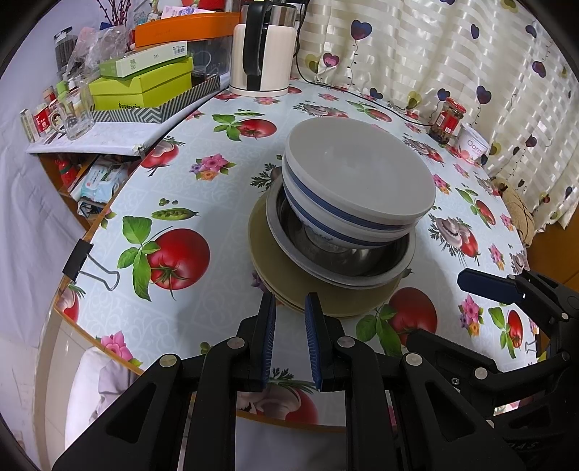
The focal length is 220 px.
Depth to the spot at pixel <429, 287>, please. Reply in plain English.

Looks like 8.6 inches.

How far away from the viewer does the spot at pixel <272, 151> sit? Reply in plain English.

About 12.0 inches from the camera.

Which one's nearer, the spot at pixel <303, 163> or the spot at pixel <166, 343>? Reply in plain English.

Looks like the spot at pixel <303, 163>.

